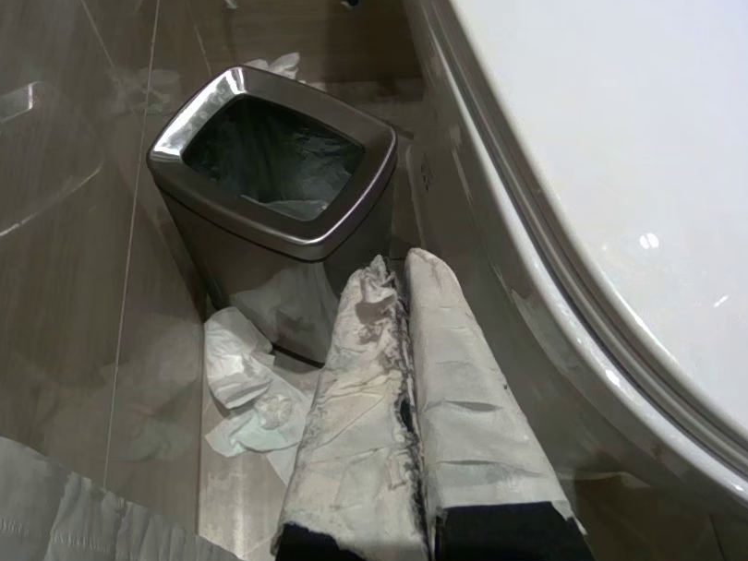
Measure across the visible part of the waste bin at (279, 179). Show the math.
Actual size ≈ 27.1 cm
Opposite edges: (211, 298), (328, 95)
Size in pixels = √((328 - 211)² + (298 - 95)²) = 234 px
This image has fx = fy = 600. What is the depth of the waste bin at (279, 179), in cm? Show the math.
Depth = focal length · actual size / size in pixels = 600 · 27.1 / 234 = 69.5 cm
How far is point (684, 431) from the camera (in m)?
0.301
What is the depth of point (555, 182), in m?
0.342
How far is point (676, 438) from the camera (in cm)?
30.2
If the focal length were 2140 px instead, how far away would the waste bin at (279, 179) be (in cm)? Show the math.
Depth = focal length · actual size / size in pixels = 2140 · 27.1 / 234 = 247.8 cm
